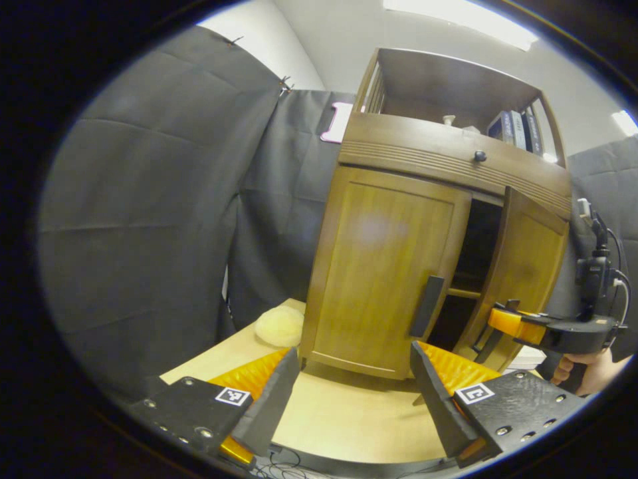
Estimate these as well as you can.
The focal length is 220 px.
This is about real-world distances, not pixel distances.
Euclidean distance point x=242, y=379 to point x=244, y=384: 0.005 metres.
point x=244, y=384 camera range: 0.074 metres.
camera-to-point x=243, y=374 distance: 0.082 metres.
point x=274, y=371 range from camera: 0.090 metres.
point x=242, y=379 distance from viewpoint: 0.078 metres.
